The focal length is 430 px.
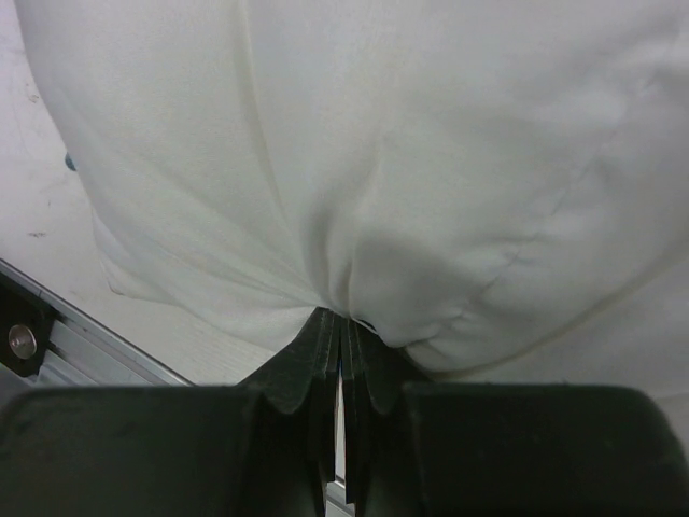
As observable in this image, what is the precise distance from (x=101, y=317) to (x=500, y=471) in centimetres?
36.3

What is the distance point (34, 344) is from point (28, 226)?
97 mm

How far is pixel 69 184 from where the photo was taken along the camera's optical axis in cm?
32.5

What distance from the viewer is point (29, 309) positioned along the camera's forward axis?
1.122ft

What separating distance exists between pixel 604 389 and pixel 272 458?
35mm

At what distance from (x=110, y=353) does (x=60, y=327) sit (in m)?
0.06

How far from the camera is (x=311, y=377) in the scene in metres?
0.08

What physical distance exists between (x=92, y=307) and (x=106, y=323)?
0.02m

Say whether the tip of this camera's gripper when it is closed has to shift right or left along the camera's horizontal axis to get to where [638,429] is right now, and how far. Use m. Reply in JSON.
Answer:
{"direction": "right", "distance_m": 0.025}

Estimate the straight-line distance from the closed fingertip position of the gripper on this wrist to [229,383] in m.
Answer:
0.18

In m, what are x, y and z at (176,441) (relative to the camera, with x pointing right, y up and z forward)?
(-0.012, -0.013, 0.031)

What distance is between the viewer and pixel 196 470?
0.097 ft

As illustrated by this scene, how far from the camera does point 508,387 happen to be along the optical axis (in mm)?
33

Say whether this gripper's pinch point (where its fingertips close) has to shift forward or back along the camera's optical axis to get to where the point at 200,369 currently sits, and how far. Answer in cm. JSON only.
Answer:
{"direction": "forward", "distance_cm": 15.8}

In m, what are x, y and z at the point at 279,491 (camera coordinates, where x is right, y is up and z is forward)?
(-0.008, -0.030, 0.055)

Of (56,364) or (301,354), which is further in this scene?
(56,364)

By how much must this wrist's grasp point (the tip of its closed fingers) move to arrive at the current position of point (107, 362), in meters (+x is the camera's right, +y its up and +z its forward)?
(-0.184, -0.065, 0.185)

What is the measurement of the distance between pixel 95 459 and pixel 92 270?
0.35 metres

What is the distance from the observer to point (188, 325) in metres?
0.30

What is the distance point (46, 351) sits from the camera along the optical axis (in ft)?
1.16

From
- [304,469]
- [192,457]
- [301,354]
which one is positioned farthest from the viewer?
[301,354]

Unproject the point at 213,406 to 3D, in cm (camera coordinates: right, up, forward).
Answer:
(-1.0, -1.2, 3.3)

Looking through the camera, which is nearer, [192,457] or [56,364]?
[192,457]

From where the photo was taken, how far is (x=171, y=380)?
317 millimetres

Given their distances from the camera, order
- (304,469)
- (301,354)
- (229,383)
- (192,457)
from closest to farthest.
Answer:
(192,457), (304,469), (301,354), (229,383)

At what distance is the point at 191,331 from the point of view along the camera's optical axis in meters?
0.30

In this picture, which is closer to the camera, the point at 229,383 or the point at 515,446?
the point at 515,446
